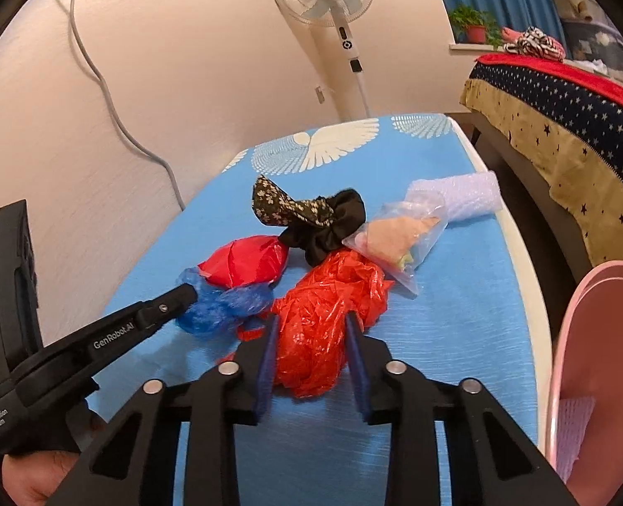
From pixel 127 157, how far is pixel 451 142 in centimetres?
47.5

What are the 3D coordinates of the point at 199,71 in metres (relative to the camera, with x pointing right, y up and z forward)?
(-0.248, 0.408, 0.425)

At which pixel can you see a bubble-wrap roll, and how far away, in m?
[457,194], 0.191 m

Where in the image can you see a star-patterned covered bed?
(561, 111)

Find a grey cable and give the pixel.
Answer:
[118,122]

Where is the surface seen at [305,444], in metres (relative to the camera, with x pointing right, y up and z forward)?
(-0.003, -0.103, 0.110)

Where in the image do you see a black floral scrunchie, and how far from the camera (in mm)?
(312, 223), 187 mm

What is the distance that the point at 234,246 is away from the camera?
0.726 ft

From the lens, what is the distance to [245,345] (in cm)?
9.2

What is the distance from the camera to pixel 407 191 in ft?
0.753

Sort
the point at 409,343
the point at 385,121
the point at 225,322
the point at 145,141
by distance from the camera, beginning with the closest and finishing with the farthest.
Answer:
the point at 409,343
the point at 225,322
the point at 145,141
the point at 385,121

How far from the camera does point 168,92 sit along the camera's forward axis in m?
0.363

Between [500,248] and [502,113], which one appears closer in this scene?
[500,248]

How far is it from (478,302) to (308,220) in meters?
0.130

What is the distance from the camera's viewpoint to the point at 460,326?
128mm

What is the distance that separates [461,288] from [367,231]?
0.076 meters

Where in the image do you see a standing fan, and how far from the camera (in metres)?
(345,40), 0.892 metres

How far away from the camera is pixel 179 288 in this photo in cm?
16.4

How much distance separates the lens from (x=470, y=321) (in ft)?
0.417

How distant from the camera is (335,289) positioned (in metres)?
0.139

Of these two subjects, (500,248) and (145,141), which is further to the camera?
(145,141)

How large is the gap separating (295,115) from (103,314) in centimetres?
88.0

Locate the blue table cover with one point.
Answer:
[457,319]
